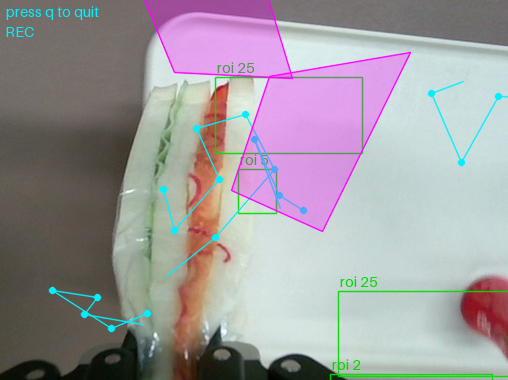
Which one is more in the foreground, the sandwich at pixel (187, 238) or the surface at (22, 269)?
sandwich at pixel (187, 238)

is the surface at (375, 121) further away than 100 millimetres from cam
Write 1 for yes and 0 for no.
1

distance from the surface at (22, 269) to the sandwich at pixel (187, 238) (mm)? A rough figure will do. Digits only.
246

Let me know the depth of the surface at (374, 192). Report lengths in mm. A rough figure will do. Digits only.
325

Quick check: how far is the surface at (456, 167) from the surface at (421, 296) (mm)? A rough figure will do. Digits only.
105

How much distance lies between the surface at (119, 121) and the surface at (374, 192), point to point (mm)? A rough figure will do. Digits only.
196

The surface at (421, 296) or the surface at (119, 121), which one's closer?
surface at (119, 121)

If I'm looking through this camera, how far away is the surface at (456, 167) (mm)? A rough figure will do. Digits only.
327

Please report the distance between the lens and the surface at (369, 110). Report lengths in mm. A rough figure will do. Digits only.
313

